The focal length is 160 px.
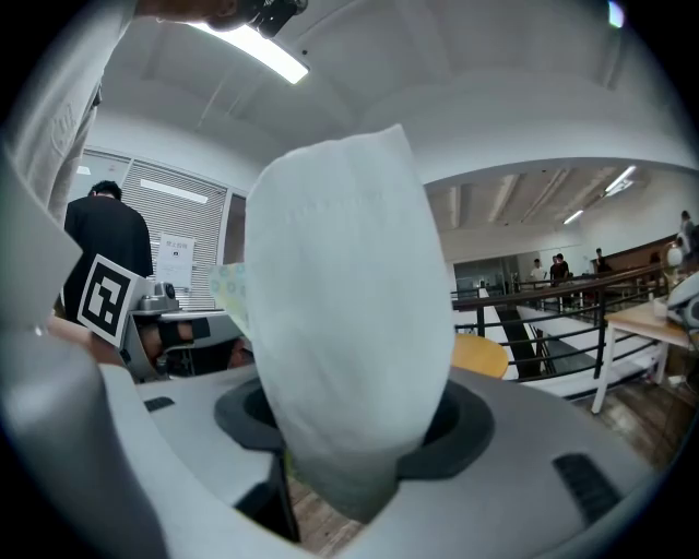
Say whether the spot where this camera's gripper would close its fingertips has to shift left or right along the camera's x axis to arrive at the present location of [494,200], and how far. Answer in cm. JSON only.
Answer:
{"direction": "right", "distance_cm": 390.2}

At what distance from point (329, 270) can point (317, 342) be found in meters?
0.027

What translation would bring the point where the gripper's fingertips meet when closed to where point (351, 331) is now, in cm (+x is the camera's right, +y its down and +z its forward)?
(0.8, -3.4, -5.1)

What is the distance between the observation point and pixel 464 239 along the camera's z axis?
4.801 metres

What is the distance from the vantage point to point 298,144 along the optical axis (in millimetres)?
2104

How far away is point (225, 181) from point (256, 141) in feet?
2.702

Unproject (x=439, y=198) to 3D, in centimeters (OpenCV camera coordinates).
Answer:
(237.0, -205.1, 376.3)

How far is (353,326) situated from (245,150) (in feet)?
8.412

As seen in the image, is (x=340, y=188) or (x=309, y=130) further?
(x=309, y=130)

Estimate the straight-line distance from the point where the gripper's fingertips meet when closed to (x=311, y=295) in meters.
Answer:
0.068

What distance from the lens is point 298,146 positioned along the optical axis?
2143 mm

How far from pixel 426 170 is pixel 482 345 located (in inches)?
59.43

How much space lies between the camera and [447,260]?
16.913ft

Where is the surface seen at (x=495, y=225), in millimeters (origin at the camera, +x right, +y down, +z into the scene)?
(4776, -1660, 4203)

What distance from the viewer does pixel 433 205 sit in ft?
13.514

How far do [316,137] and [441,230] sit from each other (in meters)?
5.007

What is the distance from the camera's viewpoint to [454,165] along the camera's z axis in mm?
1164

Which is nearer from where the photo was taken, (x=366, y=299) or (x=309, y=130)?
(x=366, y=299)

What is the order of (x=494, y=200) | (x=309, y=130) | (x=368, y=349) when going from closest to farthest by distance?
(x=368, y=349), (x=309, y=130), (x=494, y=200)

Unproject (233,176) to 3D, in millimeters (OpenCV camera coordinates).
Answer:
(-1326, -1141, 1472)

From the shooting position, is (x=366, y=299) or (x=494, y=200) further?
(x=494, y=200)

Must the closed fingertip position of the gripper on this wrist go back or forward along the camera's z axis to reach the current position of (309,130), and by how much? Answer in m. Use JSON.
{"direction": "forward", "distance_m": 1.787}

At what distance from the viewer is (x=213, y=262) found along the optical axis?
4.231 ft

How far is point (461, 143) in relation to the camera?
1.122m

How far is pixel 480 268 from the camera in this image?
179.99 inches

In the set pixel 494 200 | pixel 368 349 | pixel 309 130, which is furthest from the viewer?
pixel 494 200

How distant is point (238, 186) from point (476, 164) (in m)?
2.421
